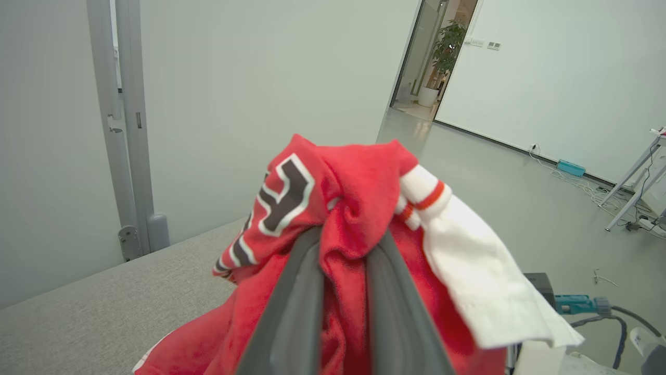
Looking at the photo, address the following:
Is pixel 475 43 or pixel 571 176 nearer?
pixel 571 176

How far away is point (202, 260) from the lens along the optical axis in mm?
390

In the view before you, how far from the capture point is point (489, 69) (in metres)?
3.200

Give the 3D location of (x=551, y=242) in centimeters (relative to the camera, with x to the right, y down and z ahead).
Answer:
(131.5, 38.1, 148.0)

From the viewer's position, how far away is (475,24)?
315.8cm

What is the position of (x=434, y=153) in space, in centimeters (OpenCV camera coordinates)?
(105.3, -26.9, 261.3)

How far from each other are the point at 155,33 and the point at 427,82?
4223mm

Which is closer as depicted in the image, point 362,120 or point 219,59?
point 219,59

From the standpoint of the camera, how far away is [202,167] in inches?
26.41

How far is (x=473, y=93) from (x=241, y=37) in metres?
3.601

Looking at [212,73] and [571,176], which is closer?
[212,73]

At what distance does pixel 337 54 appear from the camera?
2.778 feet

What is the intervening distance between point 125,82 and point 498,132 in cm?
389.9

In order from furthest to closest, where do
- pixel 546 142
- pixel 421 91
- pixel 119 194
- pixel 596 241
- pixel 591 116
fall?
pixel 421 91
pixel 546 142
pixel 591 116
pixel 596 241
pixel 119 194

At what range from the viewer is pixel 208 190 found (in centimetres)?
71.7

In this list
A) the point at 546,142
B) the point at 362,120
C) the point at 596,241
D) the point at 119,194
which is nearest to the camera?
the point at 119,194

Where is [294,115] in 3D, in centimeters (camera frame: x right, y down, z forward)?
(-12.4, -20.7, 82.5)

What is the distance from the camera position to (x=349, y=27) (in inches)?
32.80

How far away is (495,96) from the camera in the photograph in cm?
324.4

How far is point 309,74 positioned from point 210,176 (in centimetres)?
42.8

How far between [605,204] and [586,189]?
12.98 inches

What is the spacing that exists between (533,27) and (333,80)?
3328 millimetres

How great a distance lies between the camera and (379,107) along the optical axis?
1176 mm
